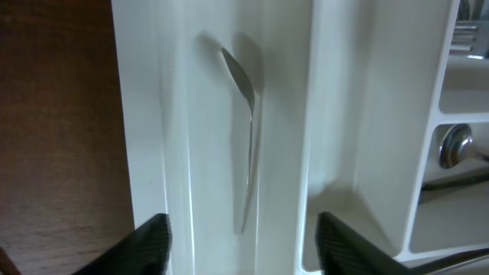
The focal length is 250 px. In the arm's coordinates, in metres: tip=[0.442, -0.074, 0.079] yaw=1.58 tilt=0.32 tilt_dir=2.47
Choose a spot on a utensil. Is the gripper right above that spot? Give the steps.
Utensil: at (243, 83)
Spot straight below the gripper: (220, 161)
Offset right in the picture ~ 0.015 m
Offset up in the picture ~ 0.054 m
Picture right, in the arm's axes = (cos(yaw), sin(yaw)) = (cos(1.58), sin(1.58)) = (-0.009, 1.000)
Picture up, in the arm's axes = (-sin(yaw), cos(yaw)) = (-1.000, -0.009)
Move = offset right * picture right + offset up * picture up = 0.015 * (-0.009, 1.000) + 0.054 * (-1.000, -0.009) = (-0.054, 0.015) m
Goal = tip + move = (0.442, -0.074) + (-0.054, 0.015) = (0.388, -0.059) m
Distance to move = sqrt((-0.054)**2 + 0.015**2) = 0.056 m
Lined up (within 0.02 m)? 0.056 >= 0.02, so no
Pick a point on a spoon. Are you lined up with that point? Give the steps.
Spoon: at (459, 149)
Spot straight below the gripper: (220, 161)
Offset right in the picture ~ 0.197 m
Offset up in the picture ~ 0.002 m
Picture right, in the arm's axes = (cos(yaw), sin(yaw)) = (cos(1.58), sin(1.58)) = (-0.009, 1.000)
Picture up, in the arm's axes = (-sin(yaw), cos(yaw)) = (-1.000, -0.009)
Move = offset right * picture right + offset up * picture up = 0.197 * (-0.009, 1.000) + 0.002 * (-1.000, -0.009) = (-0.004, 0.197) m
Goal = tip + move = (0.442, -0.074) + (-0.004, 0.197) = (0.438, 0.123) m
Distance to move = sqrt((-0.004)**2 + 0.197**2) = 0.197 m
Lined up (within 0.02 m)? 0.197 >= 0.02, so no
